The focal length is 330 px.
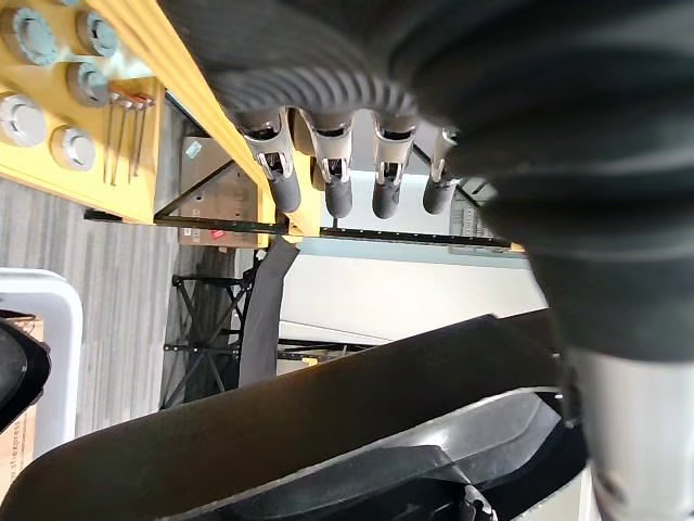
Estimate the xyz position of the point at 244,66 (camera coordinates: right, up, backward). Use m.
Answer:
(-0.023, 0.042, -0.067)

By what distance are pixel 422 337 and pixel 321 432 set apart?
0.050 metres

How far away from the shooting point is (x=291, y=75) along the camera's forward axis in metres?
0.068

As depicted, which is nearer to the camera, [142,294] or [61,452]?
[61,452]

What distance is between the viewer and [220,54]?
65 millimetres

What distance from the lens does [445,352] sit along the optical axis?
0.118 m

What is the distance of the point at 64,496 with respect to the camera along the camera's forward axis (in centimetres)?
8.5

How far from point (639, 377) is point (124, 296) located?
149.8 centimetres

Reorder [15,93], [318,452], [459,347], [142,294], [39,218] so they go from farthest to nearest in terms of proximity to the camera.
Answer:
[142,294], [39,218], [15,93], [459,347], [318,452]

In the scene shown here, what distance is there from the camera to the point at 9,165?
581 millimetres

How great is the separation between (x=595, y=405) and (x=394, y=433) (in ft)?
0.174

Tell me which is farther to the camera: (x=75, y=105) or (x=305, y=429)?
(x=75, y=105)

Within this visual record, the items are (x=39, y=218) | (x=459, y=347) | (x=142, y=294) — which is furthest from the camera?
(x=142, y=294)

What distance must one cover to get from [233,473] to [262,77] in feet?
0.329

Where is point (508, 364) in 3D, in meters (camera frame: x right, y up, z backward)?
(0.052, -0.033, -0.115)

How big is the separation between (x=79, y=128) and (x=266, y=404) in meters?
0.935

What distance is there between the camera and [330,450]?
3.70 inches

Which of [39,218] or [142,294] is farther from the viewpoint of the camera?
[142,294]

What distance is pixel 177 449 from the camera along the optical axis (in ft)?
0.307

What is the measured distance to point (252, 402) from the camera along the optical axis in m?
0.106

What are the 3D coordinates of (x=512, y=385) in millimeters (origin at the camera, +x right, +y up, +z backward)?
(51, -38, -109)

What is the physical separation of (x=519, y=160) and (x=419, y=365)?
3.13 inches

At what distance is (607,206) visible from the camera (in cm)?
4.9
